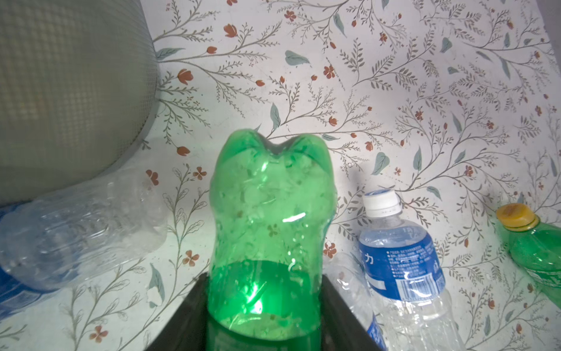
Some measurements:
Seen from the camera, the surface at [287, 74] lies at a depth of 0.23 m.
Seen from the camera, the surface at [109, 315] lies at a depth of 0.16 m.
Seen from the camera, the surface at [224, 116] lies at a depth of 0.20 m.
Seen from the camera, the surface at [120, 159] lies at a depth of 0.16 m.
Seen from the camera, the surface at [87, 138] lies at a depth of 0.12 m.
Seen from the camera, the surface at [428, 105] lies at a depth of 0.28 m.
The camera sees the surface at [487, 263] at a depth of 0.27 m.
